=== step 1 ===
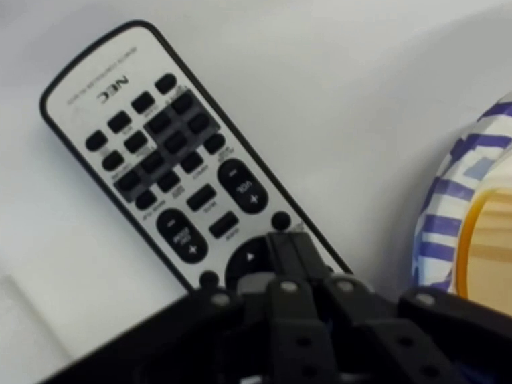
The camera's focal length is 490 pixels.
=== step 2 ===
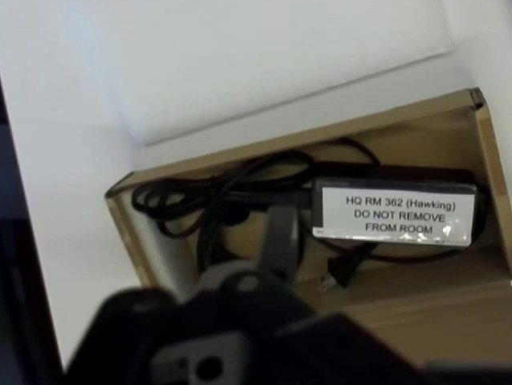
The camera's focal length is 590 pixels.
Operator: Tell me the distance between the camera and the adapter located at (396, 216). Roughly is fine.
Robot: The adapter located at (396, 216) is at a depth of 38 centimetres.
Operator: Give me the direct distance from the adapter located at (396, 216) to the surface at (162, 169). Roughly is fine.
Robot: The distance separating the adapter located at (396, 216) and the surface at (162, 169) is roughly 17 centimetres.
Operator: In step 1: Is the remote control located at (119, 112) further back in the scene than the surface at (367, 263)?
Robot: no
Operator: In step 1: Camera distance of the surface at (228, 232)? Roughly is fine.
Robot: The distance from the camera to the surface at (228, 232) is 17 centimetres.
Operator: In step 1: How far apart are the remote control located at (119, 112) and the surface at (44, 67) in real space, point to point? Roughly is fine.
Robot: The surface at (44, 67) lies at a distance from the remote control located at (119, 112) of about 4 centimetres.
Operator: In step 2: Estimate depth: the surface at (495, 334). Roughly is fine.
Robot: In camera coordinates, the surface at (495, 334) has a depth of 36 centimetres.
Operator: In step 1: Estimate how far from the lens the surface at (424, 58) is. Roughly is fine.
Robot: The distance from the camera to the surface at (424, 58) is 20 centimetres.
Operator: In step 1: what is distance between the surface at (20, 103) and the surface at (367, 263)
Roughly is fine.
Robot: The vector from the surface at (20, 103) to the surface at (367, 263) has a length of 15 centimetres.
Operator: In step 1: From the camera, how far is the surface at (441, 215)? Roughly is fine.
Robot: The depth of the surface at (441, 215) is 17 centimetres.
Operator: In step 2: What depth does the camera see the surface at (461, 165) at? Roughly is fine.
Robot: The z-distance from the camera to the surface at (461, 165) is 38 centimetres.
